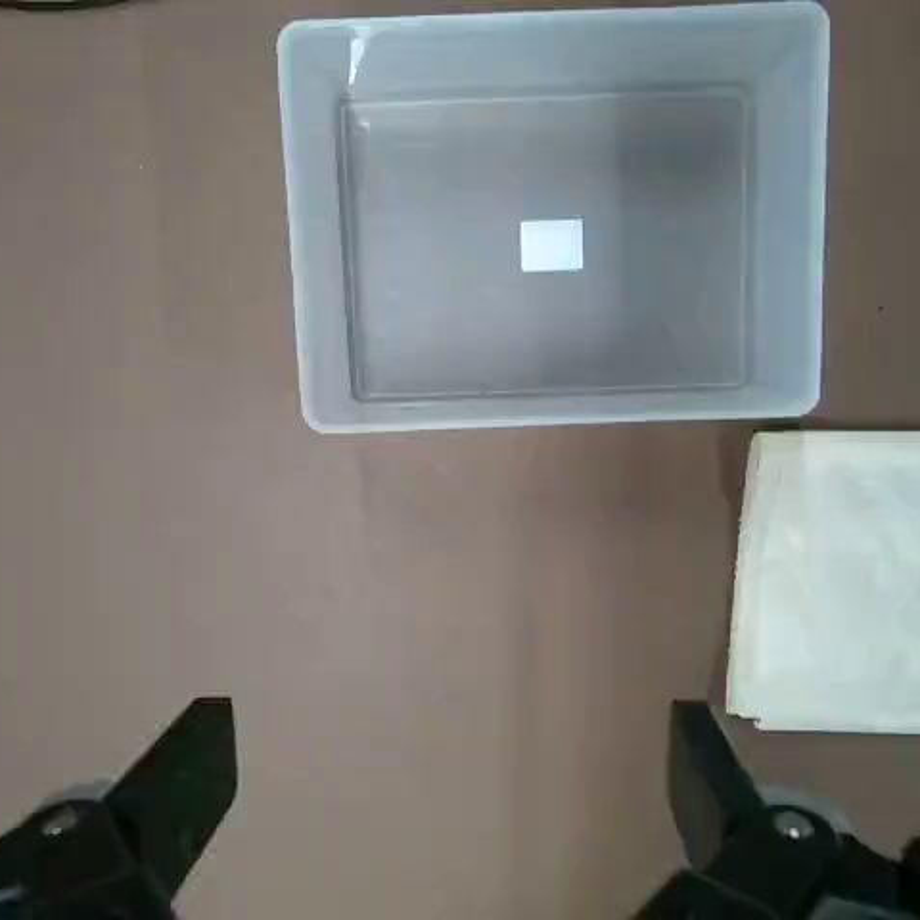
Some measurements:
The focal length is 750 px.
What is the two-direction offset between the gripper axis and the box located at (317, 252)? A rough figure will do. Shift 12 centimeters left and 15 centimeters up.
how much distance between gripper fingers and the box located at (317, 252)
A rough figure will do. 40 centimeters away.
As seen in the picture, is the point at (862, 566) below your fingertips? No.
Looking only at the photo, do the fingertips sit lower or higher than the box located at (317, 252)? The fingertips are lower in the photo.
